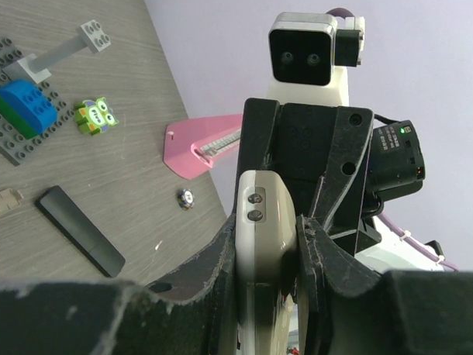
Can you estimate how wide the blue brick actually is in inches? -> 1.4 inches
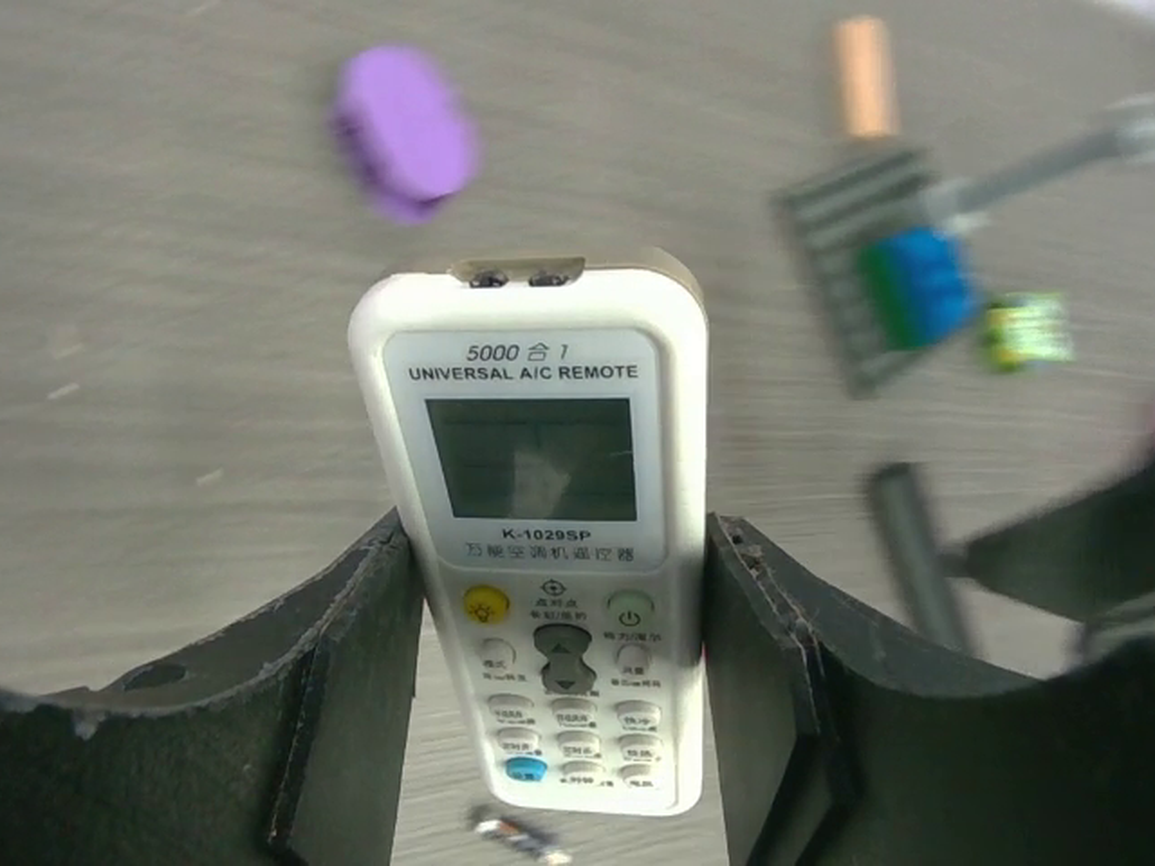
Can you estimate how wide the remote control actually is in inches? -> 1.9 inches
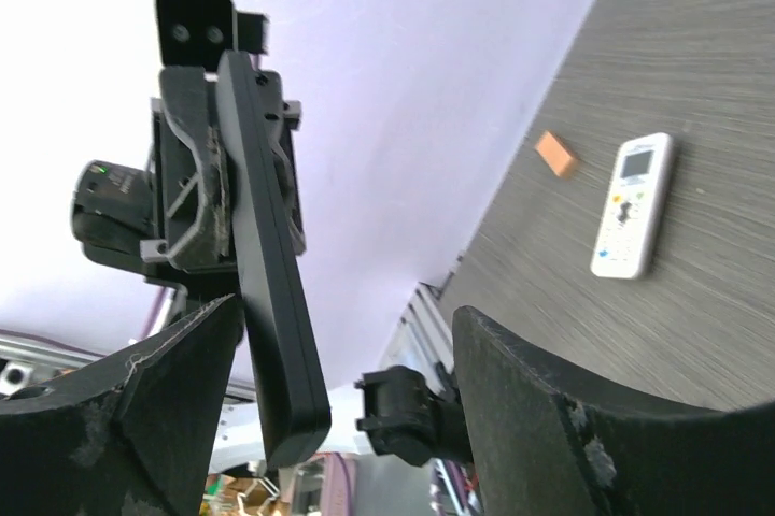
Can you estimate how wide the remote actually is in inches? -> 1.9 inches
